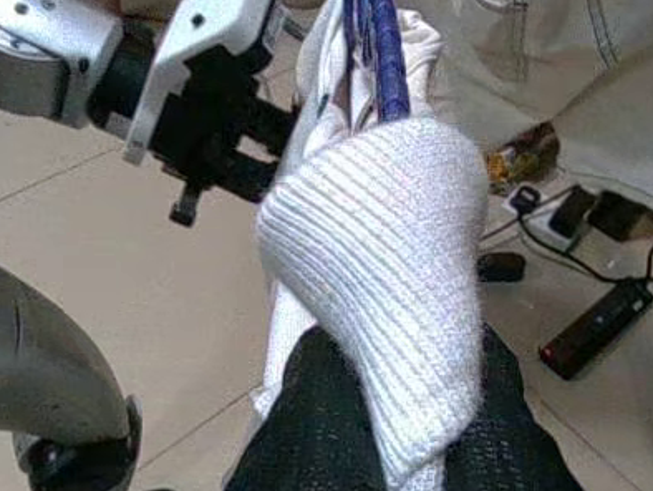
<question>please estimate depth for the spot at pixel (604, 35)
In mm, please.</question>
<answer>536 mm.</answer>
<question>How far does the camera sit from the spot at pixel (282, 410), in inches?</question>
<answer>2.5 in.</answer>
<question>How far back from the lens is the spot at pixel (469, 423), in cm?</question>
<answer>6.4 cm.</answer>
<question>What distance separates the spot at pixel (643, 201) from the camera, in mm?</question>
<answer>645 mm.</answer>
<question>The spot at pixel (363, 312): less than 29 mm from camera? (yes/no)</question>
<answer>No.</answer>
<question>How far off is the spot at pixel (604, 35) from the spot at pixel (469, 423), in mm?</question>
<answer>549 mm.</answer>
